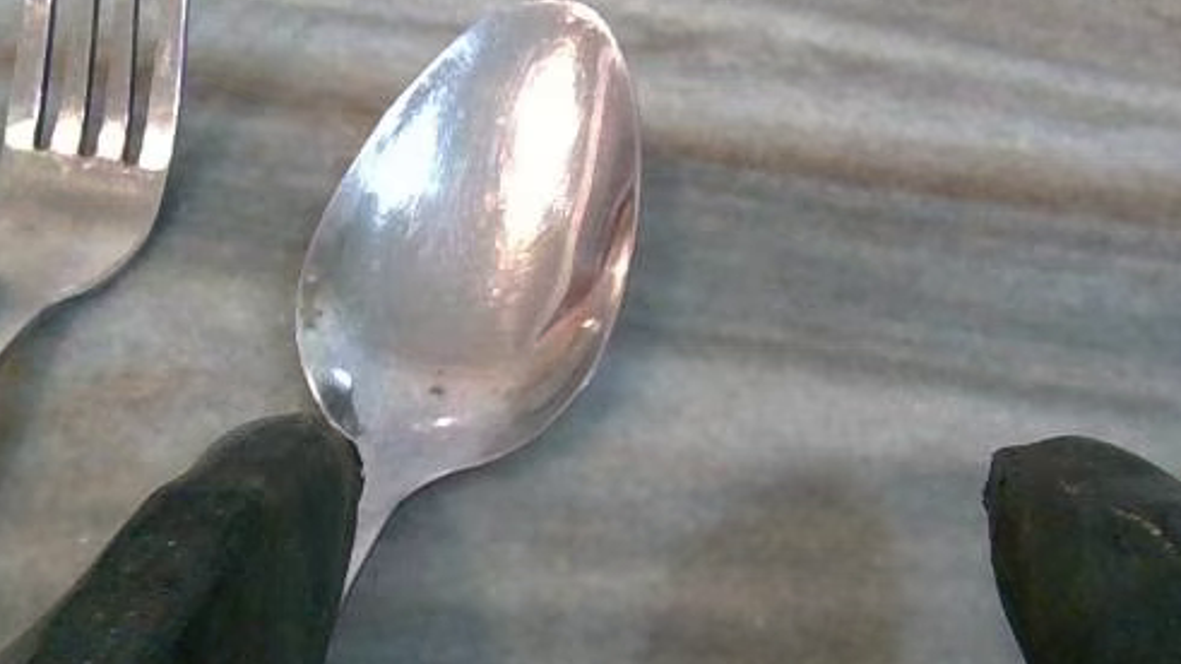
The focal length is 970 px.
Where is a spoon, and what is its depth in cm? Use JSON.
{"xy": [475, 241], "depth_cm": 11.4}
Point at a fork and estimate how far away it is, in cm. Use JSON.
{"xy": [56, 162], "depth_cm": 12.6}
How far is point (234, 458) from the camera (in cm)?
8.4
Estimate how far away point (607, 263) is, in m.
0.118
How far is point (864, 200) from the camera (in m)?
0.144
